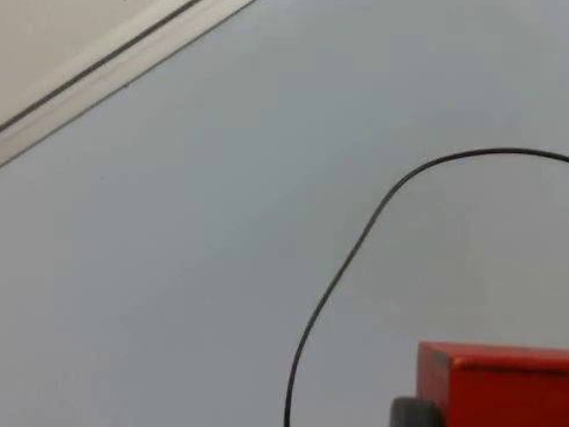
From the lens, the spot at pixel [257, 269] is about 21 centimeters away.
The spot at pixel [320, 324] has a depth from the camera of 20 centimeters.
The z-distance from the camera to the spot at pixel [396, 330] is 20 centimeters.
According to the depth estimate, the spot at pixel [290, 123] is 22 centimeters from the camera.
